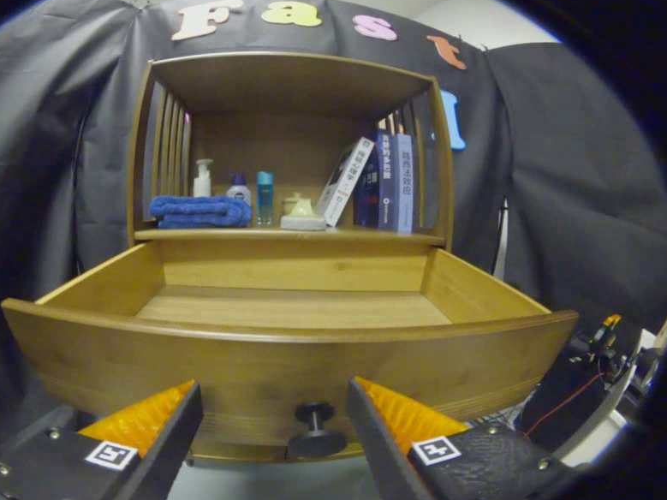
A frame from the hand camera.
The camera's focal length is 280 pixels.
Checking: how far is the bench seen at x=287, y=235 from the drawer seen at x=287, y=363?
30.9 centimetres.
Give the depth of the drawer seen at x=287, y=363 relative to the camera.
13.3 centimetres.
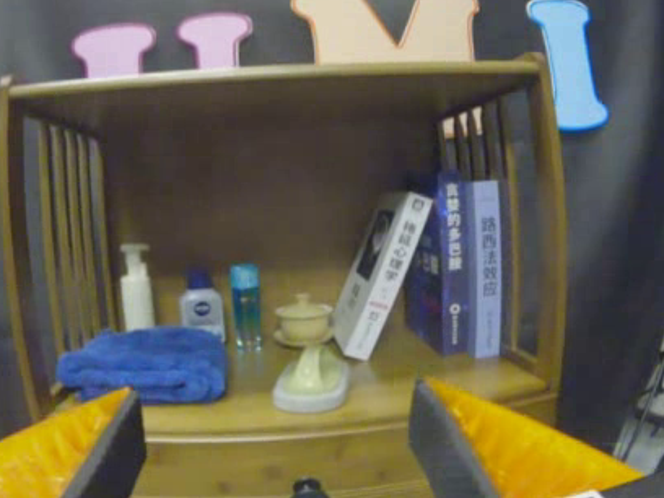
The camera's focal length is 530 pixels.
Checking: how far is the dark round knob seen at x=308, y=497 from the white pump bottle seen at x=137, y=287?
42.2 centimetres.
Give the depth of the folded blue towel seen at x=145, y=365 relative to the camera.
53.0 centimetres.
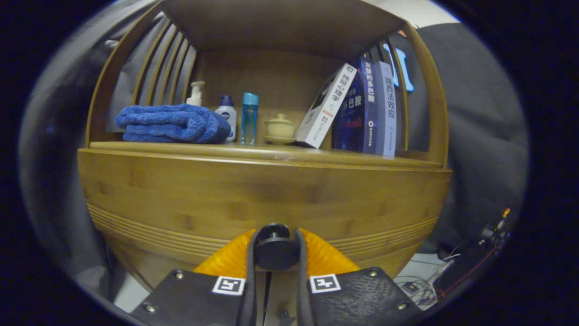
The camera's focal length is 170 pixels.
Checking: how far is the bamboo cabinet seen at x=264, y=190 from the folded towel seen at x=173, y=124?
16.3 centimetres.
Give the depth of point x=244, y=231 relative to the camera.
14.9 centimetres.
